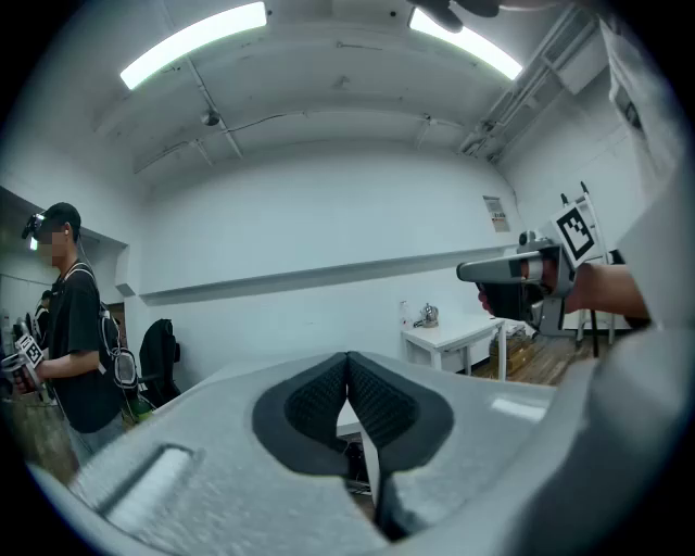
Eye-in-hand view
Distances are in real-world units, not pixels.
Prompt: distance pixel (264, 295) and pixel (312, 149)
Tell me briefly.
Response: Somewhere around 1.79 m.

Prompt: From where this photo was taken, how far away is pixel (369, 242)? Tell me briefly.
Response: It's about 1.54 m away.

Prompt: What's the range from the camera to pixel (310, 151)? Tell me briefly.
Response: I'd say 1.67 m.

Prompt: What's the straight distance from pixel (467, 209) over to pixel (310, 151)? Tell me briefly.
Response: Just about 2.07 m.

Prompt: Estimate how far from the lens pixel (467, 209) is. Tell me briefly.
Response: Maybe 1.71 m.

